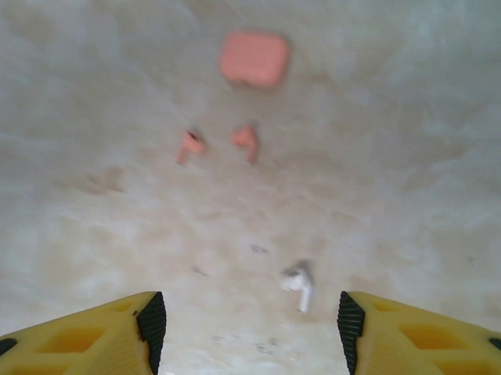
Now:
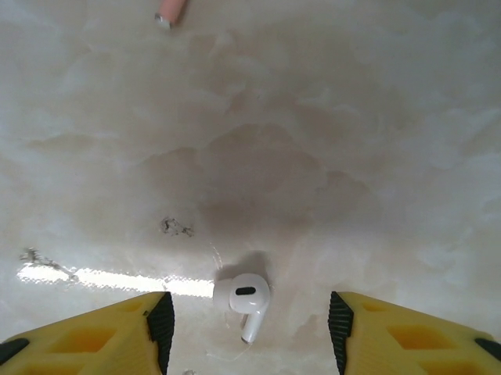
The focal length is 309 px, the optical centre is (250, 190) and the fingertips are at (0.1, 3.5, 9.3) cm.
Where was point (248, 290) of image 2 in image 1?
[295, 273]
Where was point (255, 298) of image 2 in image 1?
[299, 278]
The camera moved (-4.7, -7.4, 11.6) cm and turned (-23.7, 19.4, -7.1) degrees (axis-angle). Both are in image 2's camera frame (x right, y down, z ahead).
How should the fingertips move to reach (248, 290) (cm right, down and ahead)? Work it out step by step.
Match in image 1: (295, 273)
Lens distortion: small
Corrected for the turn = (295, 273) rotated by (23.7, -19.4, 7.1) degrees = (186, 140)
Disparity in y = 140 - 290 = -150 px
Pixels from centre = 140 - 190 = -50 px
Depth = (focal length × move down - pixels from centre × move ahead) / disparity = (309 × (-7.4) - (-50) × 11.6) / (-150) = (-2286.6 - (-580)) / (-150) = -1706.6 / (-150) = 11.4 cm
Right of the camera = (x - centre x) × depth / focal length = (248 - 250) × 11.4 / 309 = -0.1 cm
Down from the camera = (y - centre y) × depth / focal length = (290 - 190) × 11.4 / 309 = 3.7 cm
From the fingertips = (right, down, depth) - fingertips = (-0.1, 3.7, 11.4) - (0.1, 3.5, 9.3) = (-0.2, 0.2, 2.1) cm
Is that point where the fingertips would close? no
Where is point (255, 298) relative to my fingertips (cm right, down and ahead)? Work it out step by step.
Match in image 1: (299, 278)
Lens distortion: small
Corrected for the turn = (299, 278) rotated by (23.7, -19.4, 7.1) degrees = (189, 146)
Disparity in y = 146 - 298 = -152 px
Pixels from centre = 146 - 190 = -44 px
Depth = (focal length × move down - pixels from centre × move ahead) / disparity = (309 × (-7.4) - (-44) × 11.6) / (-152) = (-2286.6 - (-510.4)) / (-152) = -1776.2 / (-152) = 11.7 cm
Right of the camera = (x - centre x) × depth / focal length = (255 - 250) × 11.7 / 309 = 0.2 cm
Down from the camera = (y - centre y) × depth / focal length = (298 - 190) × 11.7 / 309 = 4.1 cm
From the fingertips = (right, down, depth) - fingertips = (0.2, 4.1, 11.7) - (0.1, 3.5, 9.3) = (0.1, 0.6, 2.4) cm
Is that point where the fingertips would close? no
